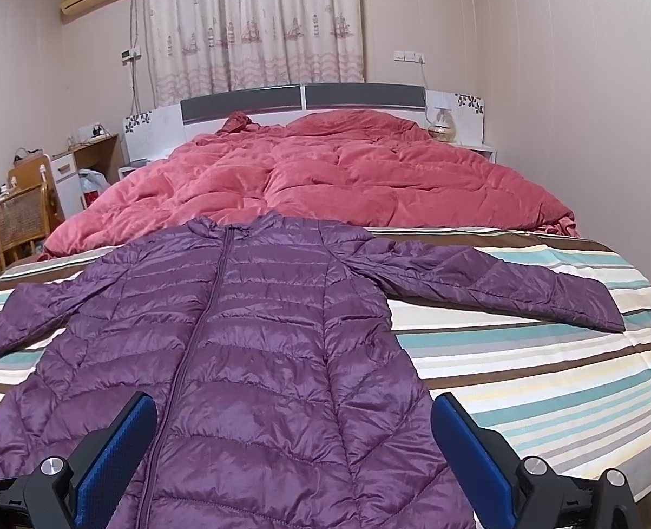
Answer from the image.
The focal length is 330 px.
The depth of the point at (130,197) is 0.9 meters.
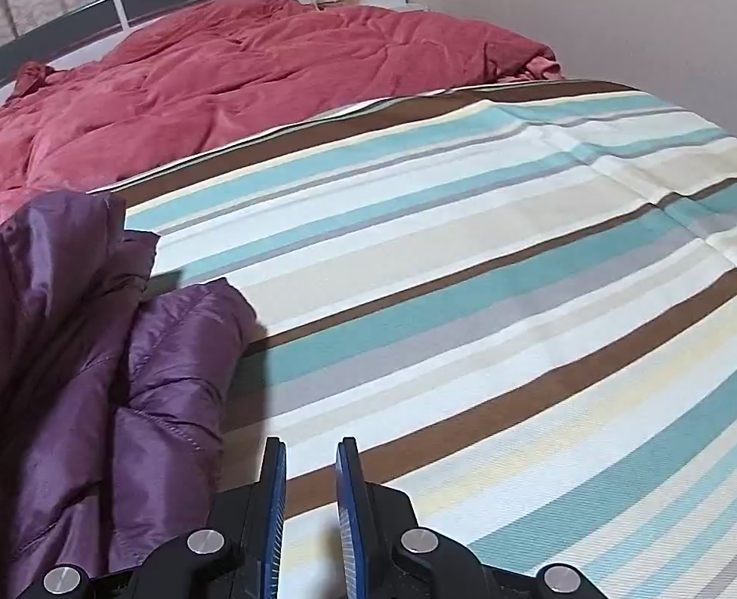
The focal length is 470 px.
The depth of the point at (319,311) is 0.2 meters.
